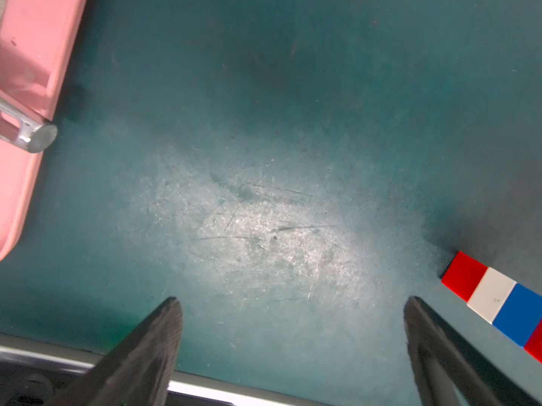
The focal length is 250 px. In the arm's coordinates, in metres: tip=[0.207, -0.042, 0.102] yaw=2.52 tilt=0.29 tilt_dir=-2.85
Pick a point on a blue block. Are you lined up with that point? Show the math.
Blue block: pixel (520, 314)
Spot straight below the gripper: (270, 217)
Offset right in the picture ≈ 0.156 m
Offset up in the picture ≈ -0.051 m
Picture right, in the arm's axes = (cos(yaw), sin(yaw)) = (cos(2.52), sin(2.52)) = (-0.813, 0.582)
Picture up, in the arm's axes = (-sin(yaw), cos(yaw)) = (-0.582, -0.813)
Move = offset right × picture right + offset up × picture up = 0.156 × (-0.813, 0.582) + (-0.051) × (-0.582, -0.813) = (-0.097, 0.132) m
Goal = tip + move = (0.207, -0.042) + (-0.097, 0.132) = (0.110, 0.090) m
Length of the move = √((-0.097)² + 0.132²) = 0.164 m
Lined up (within 0.02 m)? 0.164 ≥ 0.02, so no
